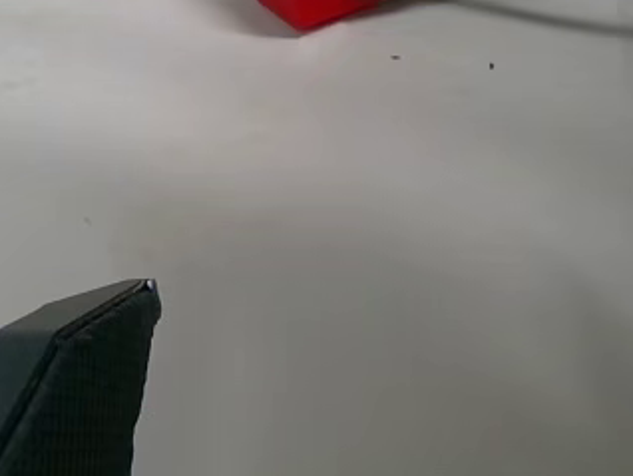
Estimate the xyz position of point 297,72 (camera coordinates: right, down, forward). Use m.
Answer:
(-0.005, -0.047, 0.225)

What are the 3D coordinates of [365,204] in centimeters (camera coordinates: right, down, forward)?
(1.2, -0.8, 18.7)

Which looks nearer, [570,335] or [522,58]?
[570,335]

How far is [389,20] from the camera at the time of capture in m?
0.240

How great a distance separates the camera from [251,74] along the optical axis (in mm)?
225

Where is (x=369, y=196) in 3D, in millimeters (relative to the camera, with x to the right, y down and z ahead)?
(13, -10, 189)

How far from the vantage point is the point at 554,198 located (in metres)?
0.185

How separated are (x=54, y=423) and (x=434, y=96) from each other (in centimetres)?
16.3

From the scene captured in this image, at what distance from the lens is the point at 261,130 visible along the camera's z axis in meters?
0.207

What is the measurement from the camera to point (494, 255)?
0.172 m

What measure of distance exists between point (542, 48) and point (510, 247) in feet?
0.271

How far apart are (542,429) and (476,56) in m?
0.124

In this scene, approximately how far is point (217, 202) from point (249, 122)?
0.031 meters

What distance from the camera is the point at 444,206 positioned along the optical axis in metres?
0.185

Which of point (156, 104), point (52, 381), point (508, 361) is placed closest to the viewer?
point (52, 381)

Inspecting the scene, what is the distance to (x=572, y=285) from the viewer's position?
163mm

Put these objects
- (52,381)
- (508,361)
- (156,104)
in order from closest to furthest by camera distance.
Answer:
(52,381) < (508,361) < (156,104)

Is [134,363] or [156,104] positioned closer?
[134,363]

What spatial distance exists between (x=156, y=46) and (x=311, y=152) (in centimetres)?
6.7

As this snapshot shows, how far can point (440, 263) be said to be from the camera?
0.562 ft

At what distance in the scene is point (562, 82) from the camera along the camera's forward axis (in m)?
0.216

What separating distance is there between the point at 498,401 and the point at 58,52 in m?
0.165

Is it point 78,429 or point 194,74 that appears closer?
point 78,429
